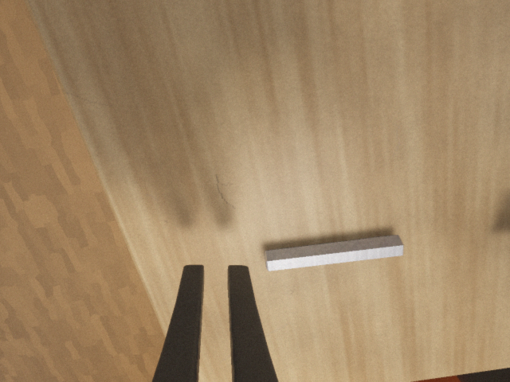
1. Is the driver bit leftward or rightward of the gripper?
Right
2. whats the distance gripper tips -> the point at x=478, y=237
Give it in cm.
9.3 centimetres
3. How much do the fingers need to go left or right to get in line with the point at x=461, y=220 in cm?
Right by 8.4 centimetres
